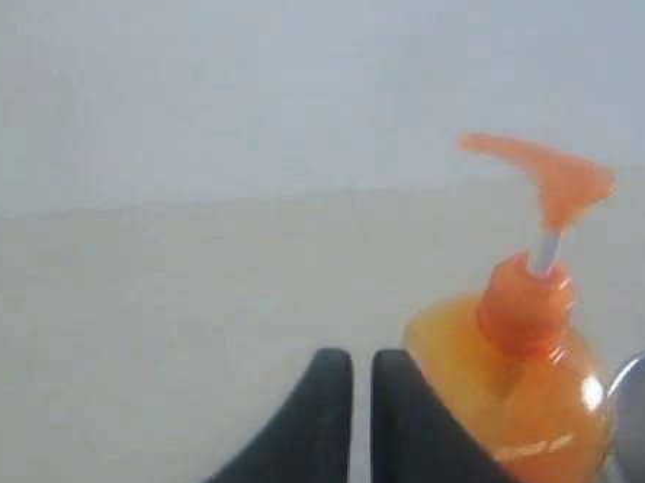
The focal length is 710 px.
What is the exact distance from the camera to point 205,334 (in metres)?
0.584

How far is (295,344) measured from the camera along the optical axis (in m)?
0.577

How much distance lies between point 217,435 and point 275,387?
2.25 inches

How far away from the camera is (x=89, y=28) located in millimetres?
576

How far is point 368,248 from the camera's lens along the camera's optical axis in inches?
26.97

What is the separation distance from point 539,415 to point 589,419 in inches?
0.80

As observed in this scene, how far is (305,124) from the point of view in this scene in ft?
2.213

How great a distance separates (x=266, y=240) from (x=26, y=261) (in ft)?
0.684

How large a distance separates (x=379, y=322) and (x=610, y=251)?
262 mm

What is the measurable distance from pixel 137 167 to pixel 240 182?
9.6 centimetres

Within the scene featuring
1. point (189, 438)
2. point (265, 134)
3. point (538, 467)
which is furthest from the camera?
point (265, 134)

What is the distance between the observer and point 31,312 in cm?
59.7

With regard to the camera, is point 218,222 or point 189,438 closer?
point 189,438

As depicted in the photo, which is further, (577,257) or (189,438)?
(577,257)

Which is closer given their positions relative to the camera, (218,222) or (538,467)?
(538,467)

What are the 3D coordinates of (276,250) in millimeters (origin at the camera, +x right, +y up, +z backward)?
(-43, -8, -677)

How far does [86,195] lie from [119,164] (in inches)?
1.72

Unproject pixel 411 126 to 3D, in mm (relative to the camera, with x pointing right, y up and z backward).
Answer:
(89, 114, -705)

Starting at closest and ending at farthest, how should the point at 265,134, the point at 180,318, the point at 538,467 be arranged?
the point at 538,467 → the point at 180,318 → the point at 265,134

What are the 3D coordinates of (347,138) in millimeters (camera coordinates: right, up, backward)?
(25, 101, -696)

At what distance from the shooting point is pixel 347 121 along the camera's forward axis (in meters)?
0.684

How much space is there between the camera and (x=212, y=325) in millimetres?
592

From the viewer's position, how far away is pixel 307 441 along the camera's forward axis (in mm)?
84
